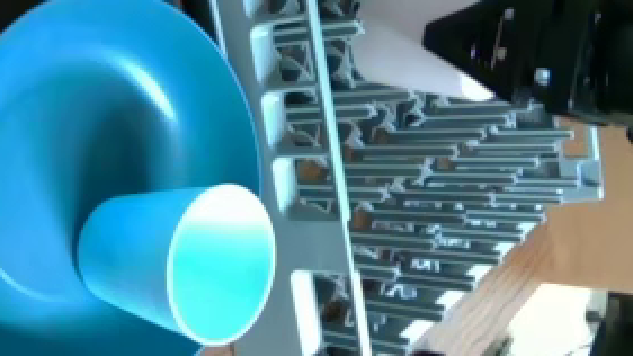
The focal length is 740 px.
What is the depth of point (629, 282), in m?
0.90
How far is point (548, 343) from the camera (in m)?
3.01
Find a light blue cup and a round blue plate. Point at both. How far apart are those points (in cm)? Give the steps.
Light blue cup: at (197, 271), depth ≈ 37.9 cm
Round blue plate: at (97, 113), depth ≈ 40.2 cm
Difference across the image ≈ 9.8 cm
Depth difference = 40.2 − 37.9 = 2.3 cm
Straight-line distance = √(difference across the image² + depth difference²) = √(9.8² + 2.3²) = 10.1 cm
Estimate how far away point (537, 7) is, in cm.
36.8
